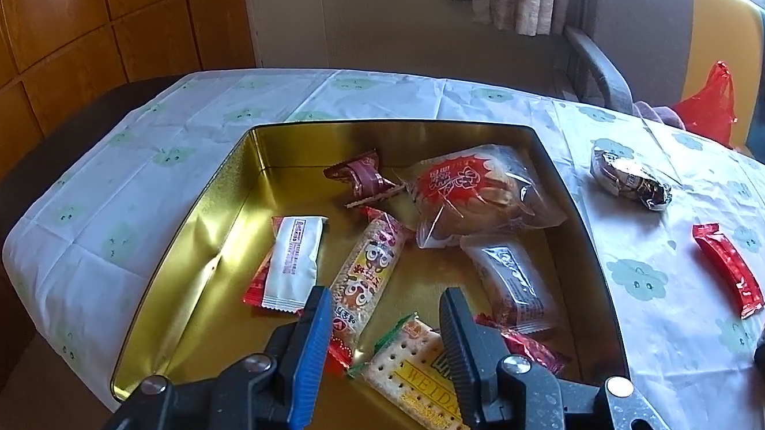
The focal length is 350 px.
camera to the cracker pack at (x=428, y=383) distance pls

Roughly 17.2 centimetres

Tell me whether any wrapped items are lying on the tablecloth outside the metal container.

Yes, on the right.

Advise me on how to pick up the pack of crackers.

Grip it gently by its edges so the crackers inside don't break.

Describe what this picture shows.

A two-fingered gripper is over a gold-coloured metal tin of individually wrapped snacks on a table with a pale, green-patterned cloth.

